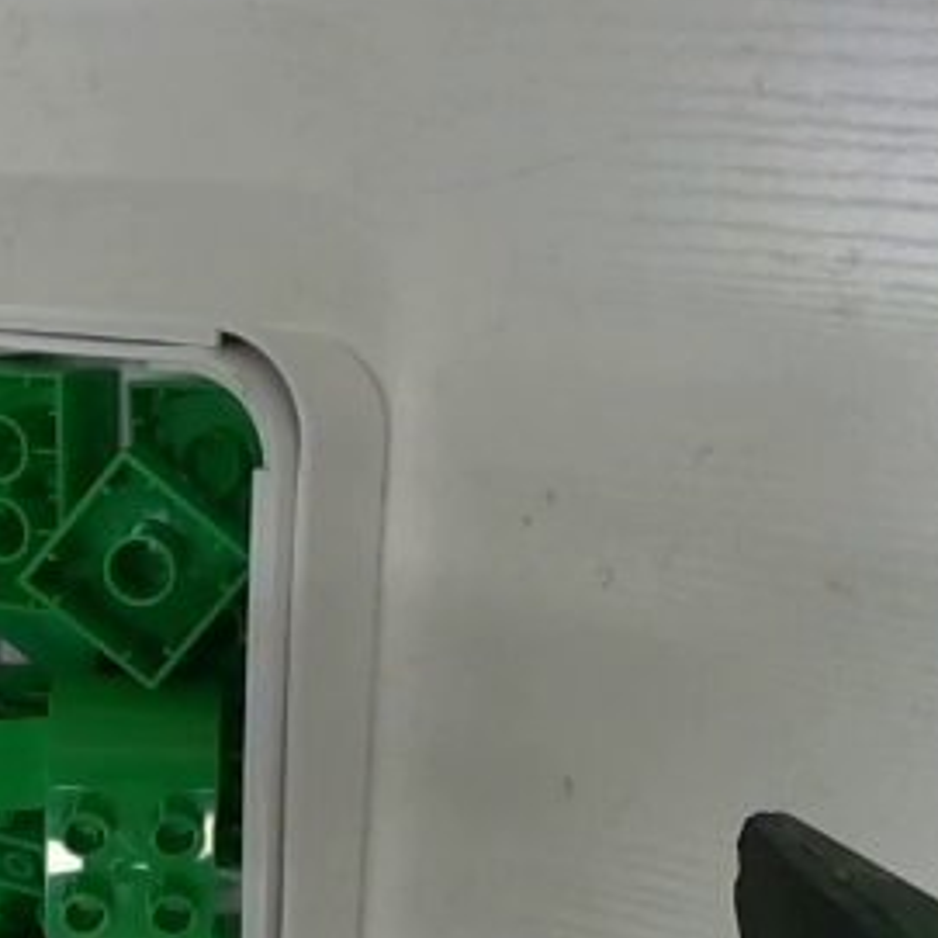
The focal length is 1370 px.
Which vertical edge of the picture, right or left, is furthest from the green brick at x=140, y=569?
right
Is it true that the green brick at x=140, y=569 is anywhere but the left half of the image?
no
